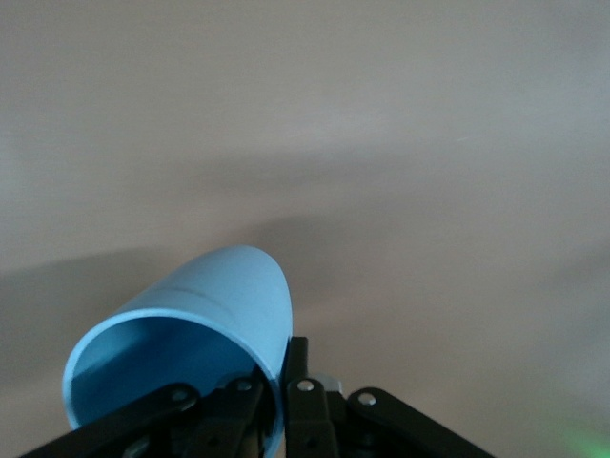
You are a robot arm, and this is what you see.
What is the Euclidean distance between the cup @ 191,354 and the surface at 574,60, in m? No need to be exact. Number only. 0.55
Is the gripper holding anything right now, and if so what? Yes, it has a light blue cup, gripped by its wall.
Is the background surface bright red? No, the background surface is a plain greyish beige.
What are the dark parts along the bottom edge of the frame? Those are the gripper's black fingers, with metal screws in them.
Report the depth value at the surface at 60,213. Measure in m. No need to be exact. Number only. 0.25
